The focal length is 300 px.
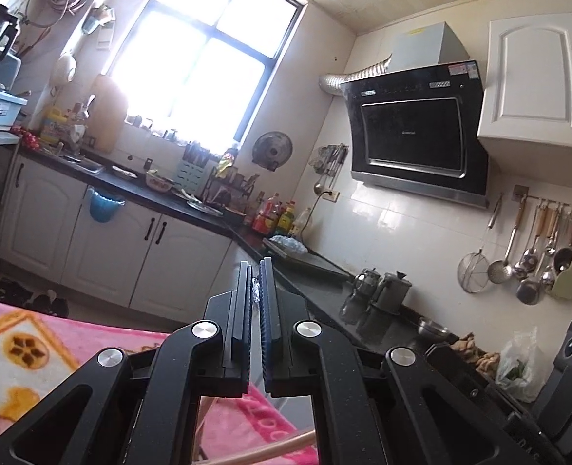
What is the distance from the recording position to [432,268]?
1.227 metres

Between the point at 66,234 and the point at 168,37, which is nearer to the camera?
the point at 66,234

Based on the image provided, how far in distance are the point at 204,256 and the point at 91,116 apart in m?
1.136

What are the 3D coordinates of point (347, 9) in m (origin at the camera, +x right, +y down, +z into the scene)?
(0.577, -1.826, 1.971)

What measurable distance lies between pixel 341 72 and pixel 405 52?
1.152 metres

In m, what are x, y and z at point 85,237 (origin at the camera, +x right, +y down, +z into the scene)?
(-0.988, 0.048, 1.252)

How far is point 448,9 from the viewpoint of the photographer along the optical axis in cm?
140.1

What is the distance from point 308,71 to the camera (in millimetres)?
2168

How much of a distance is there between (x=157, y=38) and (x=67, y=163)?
1208mm

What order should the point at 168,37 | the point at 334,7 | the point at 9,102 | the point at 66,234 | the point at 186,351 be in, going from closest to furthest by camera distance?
the point at 186,351, the point at 9,102, the point at 66,234, the point at 168,37, the point at 334,7

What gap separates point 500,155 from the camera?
90.1 centimetres

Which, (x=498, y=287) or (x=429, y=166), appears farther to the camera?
(x=429, y=166)

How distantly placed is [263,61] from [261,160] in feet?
2.675

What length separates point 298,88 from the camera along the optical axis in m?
2.160

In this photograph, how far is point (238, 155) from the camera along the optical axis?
206.7 cm

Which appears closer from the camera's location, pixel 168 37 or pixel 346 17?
pixel 168 37

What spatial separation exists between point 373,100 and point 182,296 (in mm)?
1479

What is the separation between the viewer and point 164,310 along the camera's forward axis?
61.77 inches

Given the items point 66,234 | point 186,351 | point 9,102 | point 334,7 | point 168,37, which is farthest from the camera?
point 334,7

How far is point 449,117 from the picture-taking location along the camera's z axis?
1.055 metres

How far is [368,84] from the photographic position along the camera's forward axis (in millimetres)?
1379

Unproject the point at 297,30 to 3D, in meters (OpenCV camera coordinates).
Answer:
(0.143, -1.630, 2.054)

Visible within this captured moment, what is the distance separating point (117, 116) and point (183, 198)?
712mm
